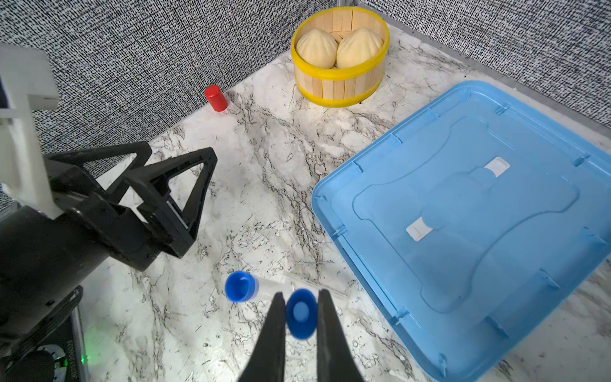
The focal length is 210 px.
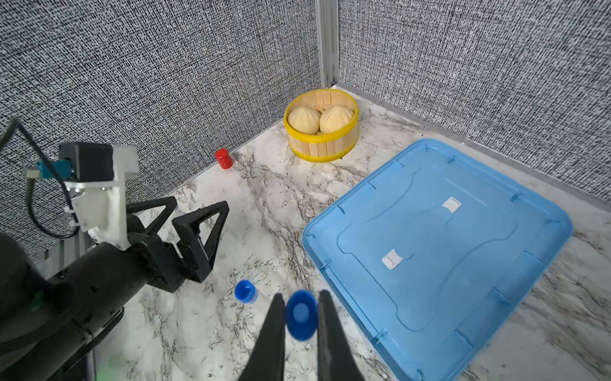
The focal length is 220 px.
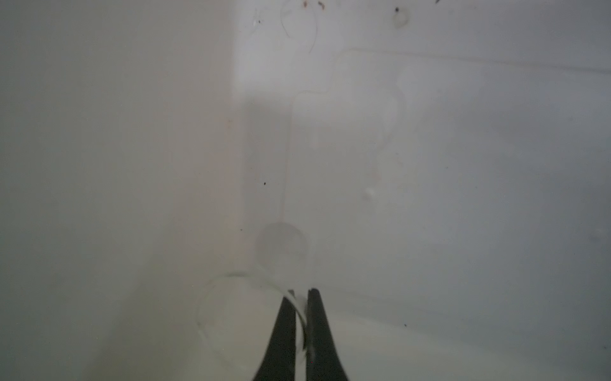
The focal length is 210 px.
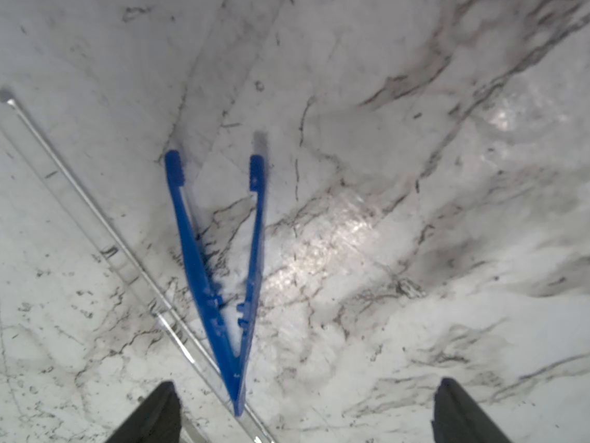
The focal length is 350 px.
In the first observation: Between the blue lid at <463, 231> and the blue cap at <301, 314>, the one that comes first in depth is the blue cap.
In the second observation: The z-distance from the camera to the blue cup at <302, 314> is 8.9 centimeters.
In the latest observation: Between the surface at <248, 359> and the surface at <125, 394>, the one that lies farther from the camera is the surface at <125, 394>.
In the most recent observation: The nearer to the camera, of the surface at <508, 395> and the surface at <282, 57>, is the surface at <282, 57>.
